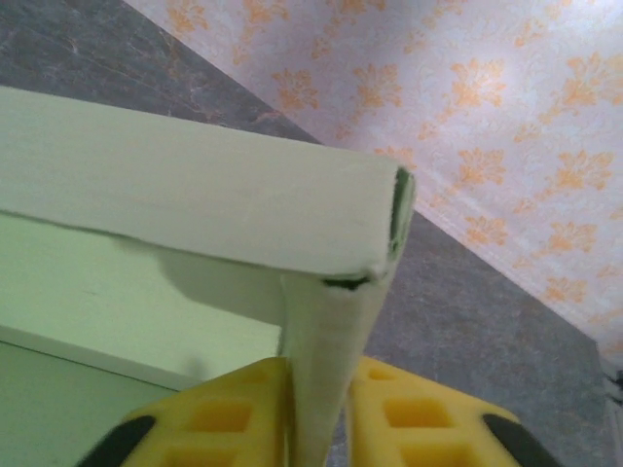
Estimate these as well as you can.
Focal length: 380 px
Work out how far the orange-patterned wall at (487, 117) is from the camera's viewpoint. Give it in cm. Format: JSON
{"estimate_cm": 37.7}

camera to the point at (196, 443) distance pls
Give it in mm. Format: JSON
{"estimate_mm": 58}

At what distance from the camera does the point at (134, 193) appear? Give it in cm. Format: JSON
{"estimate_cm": 6.1}

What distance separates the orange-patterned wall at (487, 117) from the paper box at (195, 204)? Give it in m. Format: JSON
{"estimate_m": 0.385}

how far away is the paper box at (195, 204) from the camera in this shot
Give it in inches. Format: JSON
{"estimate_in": 2.4}

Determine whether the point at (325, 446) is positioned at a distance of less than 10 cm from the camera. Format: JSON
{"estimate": true}

